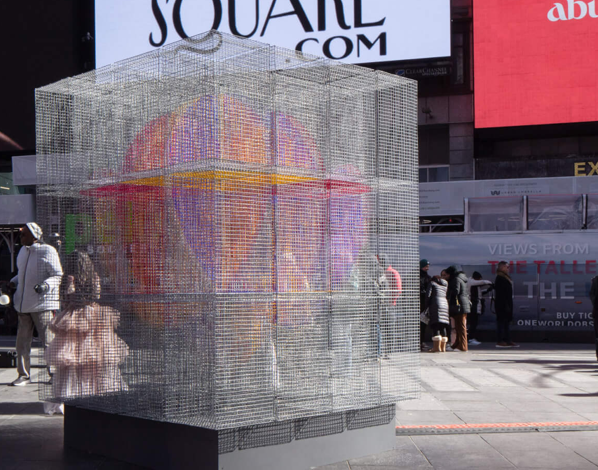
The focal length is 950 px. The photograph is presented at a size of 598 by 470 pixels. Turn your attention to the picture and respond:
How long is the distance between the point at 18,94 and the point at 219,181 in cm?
3242

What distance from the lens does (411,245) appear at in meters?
8.19

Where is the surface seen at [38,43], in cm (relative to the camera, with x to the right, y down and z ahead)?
(-1034, -759, 3668)

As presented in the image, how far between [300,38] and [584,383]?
2264 centimetres

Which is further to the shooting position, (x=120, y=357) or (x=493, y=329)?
(x=493, y=329)

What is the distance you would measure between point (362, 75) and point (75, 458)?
13.0 ft

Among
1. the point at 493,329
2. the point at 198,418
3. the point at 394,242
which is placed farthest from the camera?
the point at 493,329

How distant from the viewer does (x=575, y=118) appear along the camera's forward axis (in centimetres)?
3292

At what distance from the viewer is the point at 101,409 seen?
7.70m

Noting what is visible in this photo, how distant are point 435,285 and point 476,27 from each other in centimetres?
1750

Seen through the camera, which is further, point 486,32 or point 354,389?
point 486,32

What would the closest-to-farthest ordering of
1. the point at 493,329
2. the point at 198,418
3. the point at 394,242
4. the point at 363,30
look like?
the point at 198,418, the point at 394,242, the point at 493,329, the point at 363,30

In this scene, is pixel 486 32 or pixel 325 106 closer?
pixel 325 106

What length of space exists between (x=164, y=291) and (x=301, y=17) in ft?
91.5

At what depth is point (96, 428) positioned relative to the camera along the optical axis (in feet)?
25.9

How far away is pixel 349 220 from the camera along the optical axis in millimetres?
7834

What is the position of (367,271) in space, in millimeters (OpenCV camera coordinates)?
(563, 300, 7966)

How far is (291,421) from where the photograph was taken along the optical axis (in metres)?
7.33

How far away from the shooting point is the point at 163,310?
7.19m

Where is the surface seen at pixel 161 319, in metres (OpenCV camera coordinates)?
(-1.05, 0.65, 7.20)

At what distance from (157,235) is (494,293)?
1446cm

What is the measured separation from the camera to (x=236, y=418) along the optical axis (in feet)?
22.6

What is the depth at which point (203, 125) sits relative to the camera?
6819 mm
